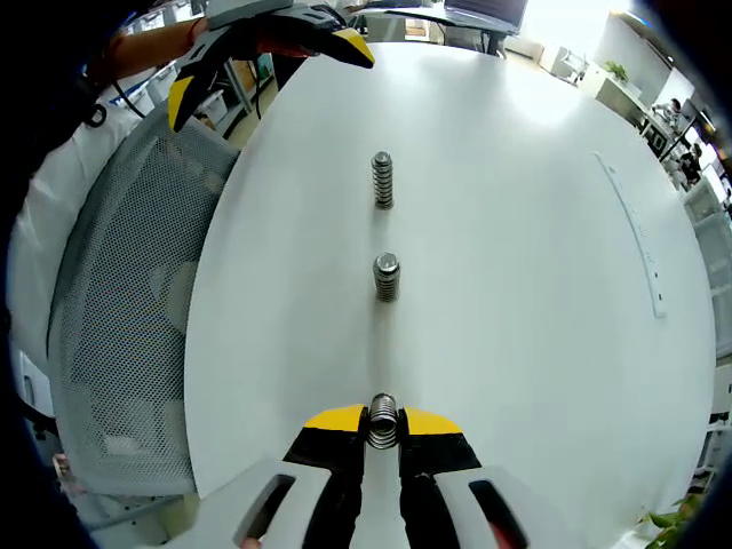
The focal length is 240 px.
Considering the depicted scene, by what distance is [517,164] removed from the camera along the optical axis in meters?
0.222

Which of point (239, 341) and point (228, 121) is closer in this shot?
point (239, 341)

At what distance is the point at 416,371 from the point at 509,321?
85 millimetres

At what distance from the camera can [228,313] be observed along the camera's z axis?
186mm

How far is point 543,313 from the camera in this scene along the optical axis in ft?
0.568

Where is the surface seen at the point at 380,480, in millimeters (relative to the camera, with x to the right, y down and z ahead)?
(3, 143, 143)

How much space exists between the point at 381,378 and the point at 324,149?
0.242 meters

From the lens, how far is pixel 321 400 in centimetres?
16.4

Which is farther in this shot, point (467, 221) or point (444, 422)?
point (467, 221)

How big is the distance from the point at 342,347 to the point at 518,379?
0.463 feet

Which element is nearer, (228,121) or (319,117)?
(319,117)

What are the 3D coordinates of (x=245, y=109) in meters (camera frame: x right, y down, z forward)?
(-1.058, -1.478, 1.320)

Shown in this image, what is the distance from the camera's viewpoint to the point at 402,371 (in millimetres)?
168

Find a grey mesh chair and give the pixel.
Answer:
(126,321)

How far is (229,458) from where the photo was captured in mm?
149

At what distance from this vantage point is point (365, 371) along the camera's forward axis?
0.554 feet

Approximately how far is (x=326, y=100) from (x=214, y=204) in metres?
0.221

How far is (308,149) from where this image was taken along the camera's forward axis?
238mm
